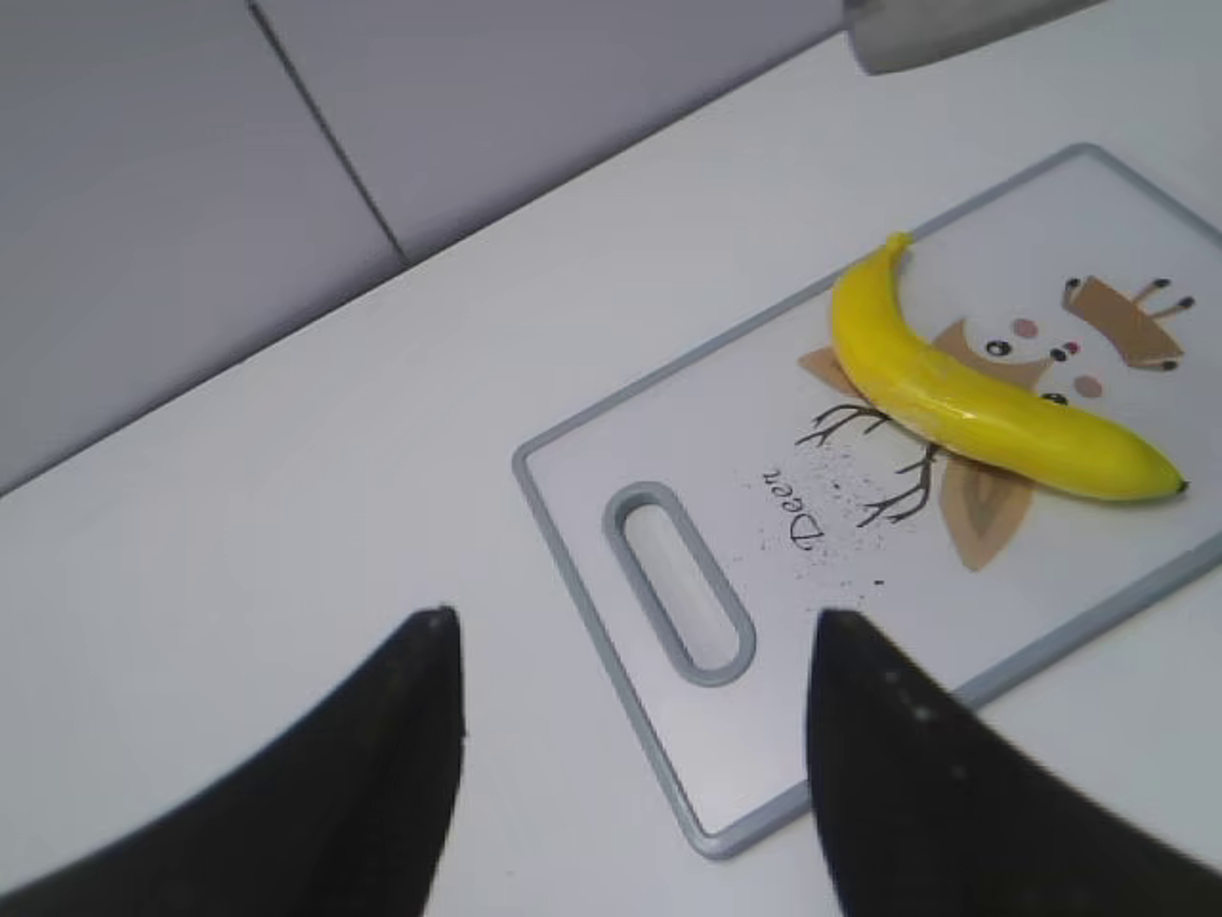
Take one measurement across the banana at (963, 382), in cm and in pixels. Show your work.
Physical size ≈ 17.0 cm
Edges: (840, 277), (1097, 497)
Size in the image = √((1097 - 840)² + (497 - 277)²) = 338 px
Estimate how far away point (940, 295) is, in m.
0.511
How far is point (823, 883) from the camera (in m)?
0.368
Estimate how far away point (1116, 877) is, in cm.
6.6
